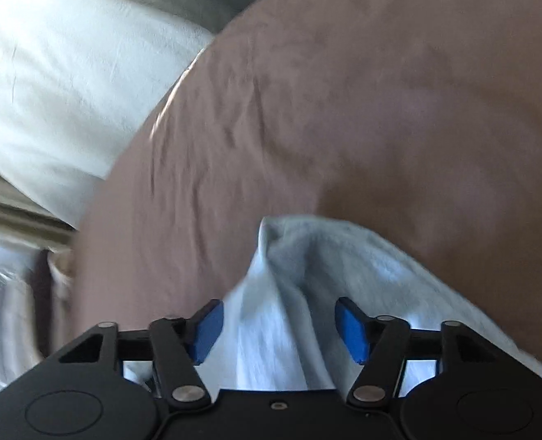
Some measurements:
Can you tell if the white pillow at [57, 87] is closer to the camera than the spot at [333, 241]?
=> no
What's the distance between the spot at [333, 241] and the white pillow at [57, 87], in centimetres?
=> 82.8 cm
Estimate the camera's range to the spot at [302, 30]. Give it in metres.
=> 0.284 m
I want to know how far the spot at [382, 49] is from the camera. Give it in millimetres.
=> 202 mm
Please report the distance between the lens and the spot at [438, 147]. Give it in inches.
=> 6.0 in
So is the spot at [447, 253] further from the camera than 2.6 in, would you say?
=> yes
